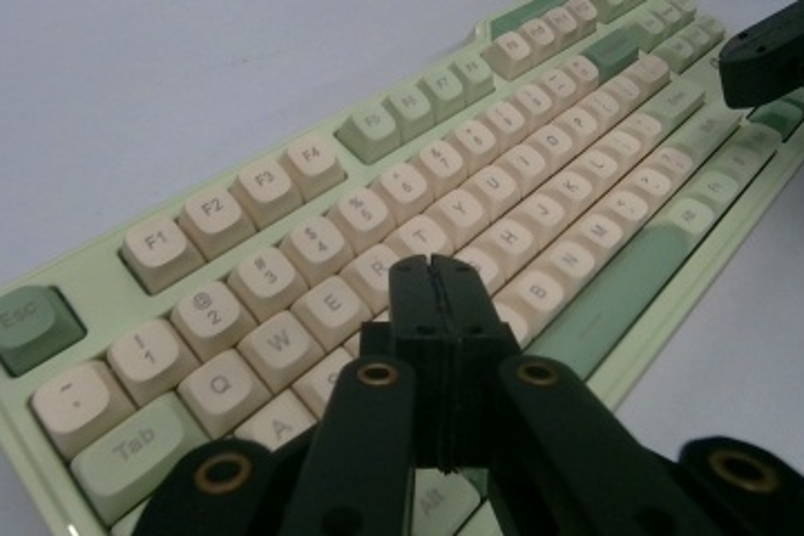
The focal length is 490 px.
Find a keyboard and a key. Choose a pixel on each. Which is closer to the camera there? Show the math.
Keyboard: at (552, 161), depth ≈ 18.9 cm
Key: at (224, 394), depth ≈ 12.4 cm
Depths: 12.4 < 18.9
Answer: key
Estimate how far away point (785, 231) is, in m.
0.219
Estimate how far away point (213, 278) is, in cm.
14.6
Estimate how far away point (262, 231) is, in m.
0.158
